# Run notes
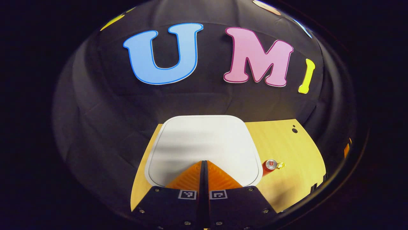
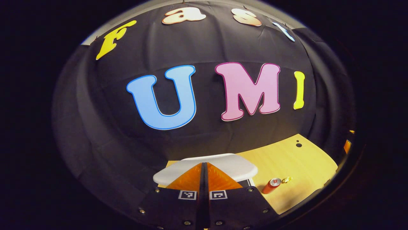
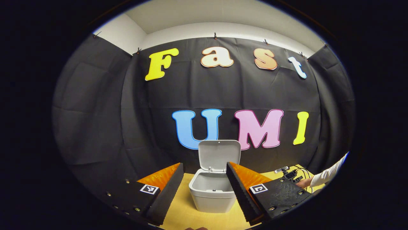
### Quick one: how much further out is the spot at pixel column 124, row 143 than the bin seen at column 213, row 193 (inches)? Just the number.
12.4

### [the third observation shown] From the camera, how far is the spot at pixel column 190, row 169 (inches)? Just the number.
29.2

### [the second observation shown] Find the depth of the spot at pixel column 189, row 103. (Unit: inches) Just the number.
17.4

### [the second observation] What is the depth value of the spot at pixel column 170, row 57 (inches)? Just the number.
13.8

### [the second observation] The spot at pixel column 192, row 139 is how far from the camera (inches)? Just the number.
21.0

